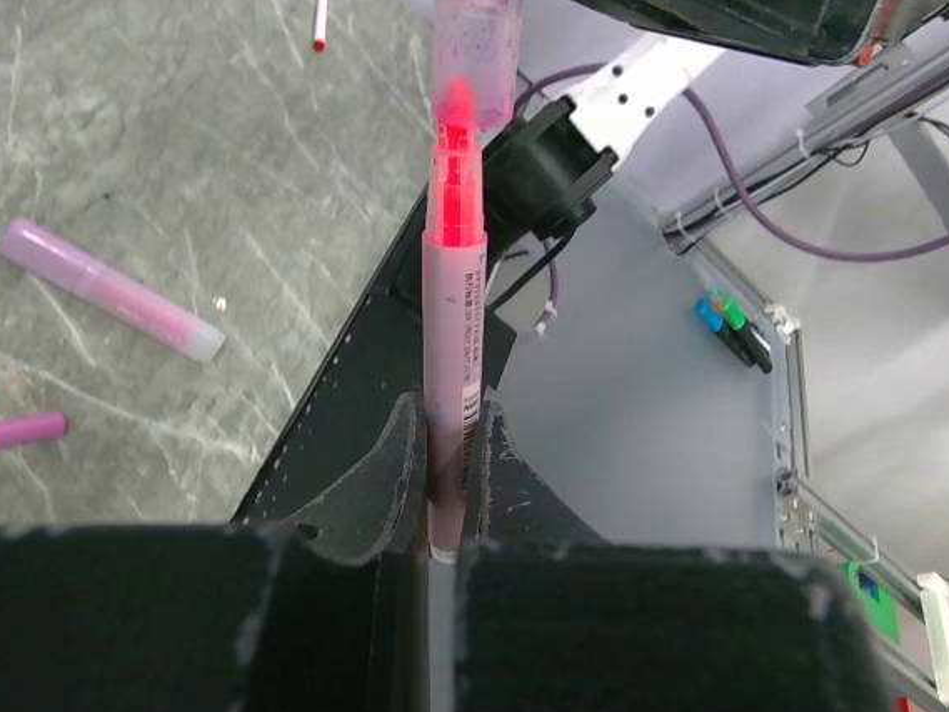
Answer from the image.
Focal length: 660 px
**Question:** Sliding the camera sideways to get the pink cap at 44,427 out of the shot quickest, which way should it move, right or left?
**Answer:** Right.

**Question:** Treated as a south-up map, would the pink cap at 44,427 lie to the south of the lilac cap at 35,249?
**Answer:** No.

